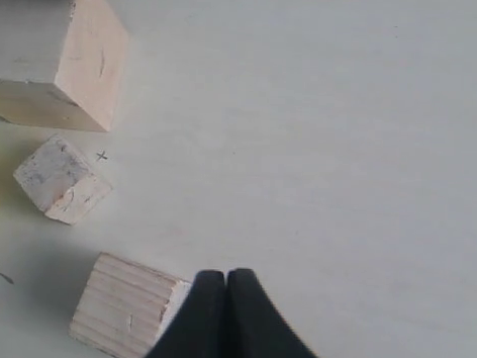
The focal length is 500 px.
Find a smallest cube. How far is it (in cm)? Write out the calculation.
Pixel: (56, 177)
Opposite edges: (33, 152), (88, 211)
Apparent span = sqrt((88 - 33)^2 + (211 - 152)^2) = 81 px
True span ≈ 5.4 cm
Depth = focal length * true span / apparent span = 500 * 5.4 / 81 = 33.3 cm
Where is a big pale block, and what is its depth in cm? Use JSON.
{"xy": [35, 52], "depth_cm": 29.7}
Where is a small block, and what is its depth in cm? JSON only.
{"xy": [130, 303], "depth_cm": 27.7}
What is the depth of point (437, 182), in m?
0.311
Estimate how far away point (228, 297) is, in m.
0.101
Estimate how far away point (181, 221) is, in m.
0.336
